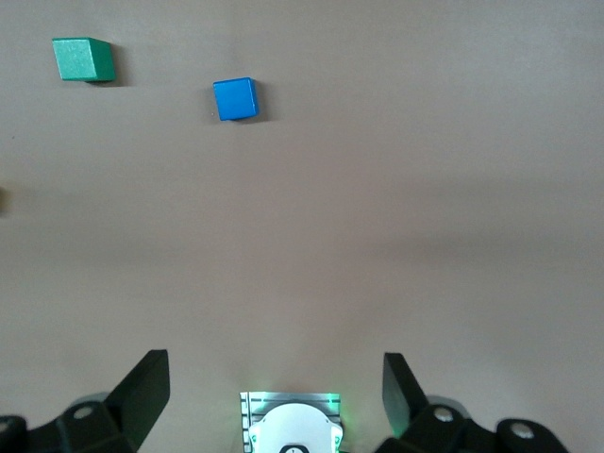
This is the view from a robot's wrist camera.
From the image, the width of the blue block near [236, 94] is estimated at 54 mm.
